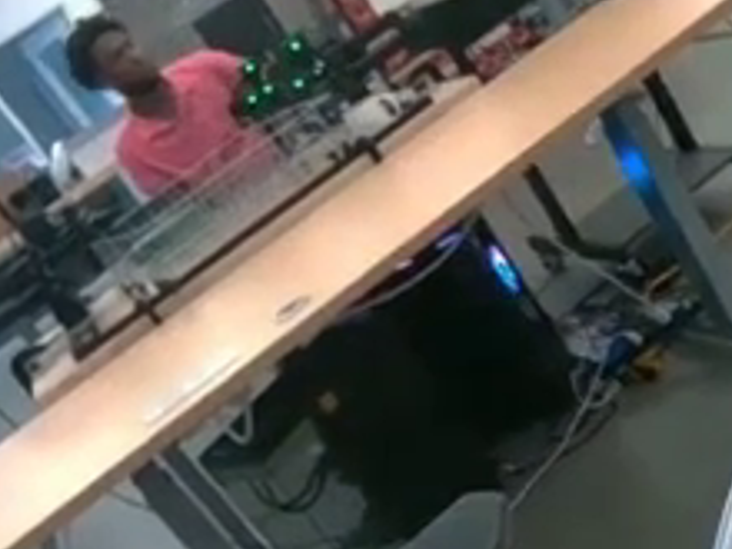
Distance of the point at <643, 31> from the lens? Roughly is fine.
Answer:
About 210 centimetres
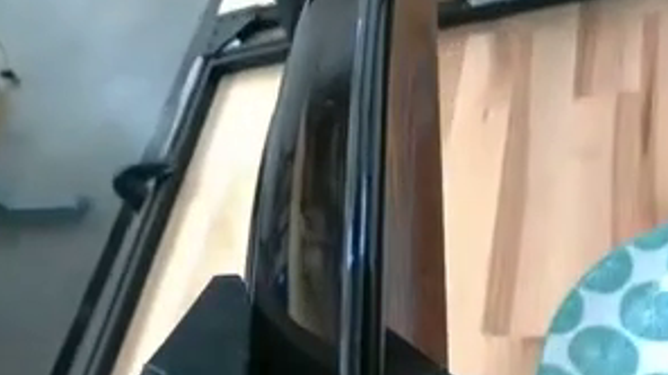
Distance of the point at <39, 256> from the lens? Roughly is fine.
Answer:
About 226 centimetres
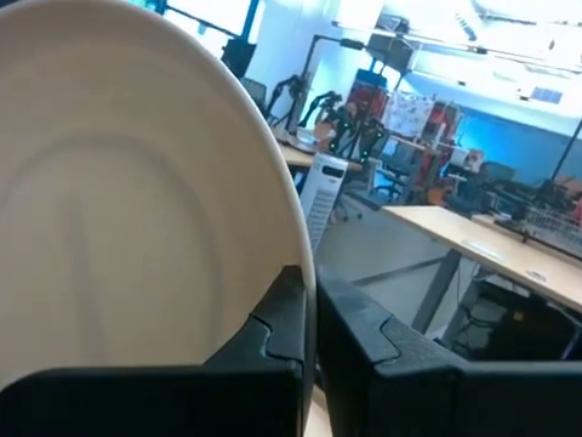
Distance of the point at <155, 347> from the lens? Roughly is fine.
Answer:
About 14 centimetres
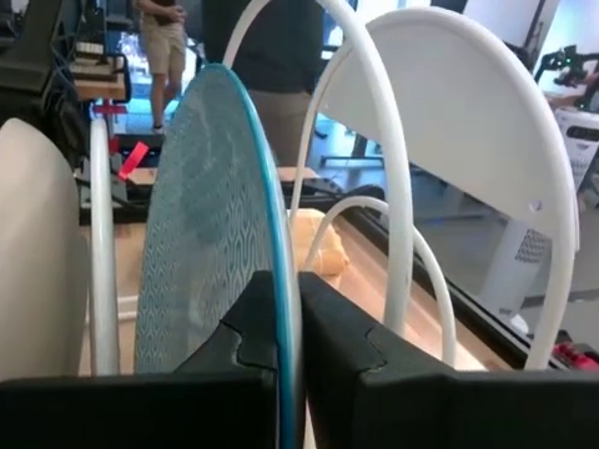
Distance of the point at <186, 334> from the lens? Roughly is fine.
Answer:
About 16 centimetres
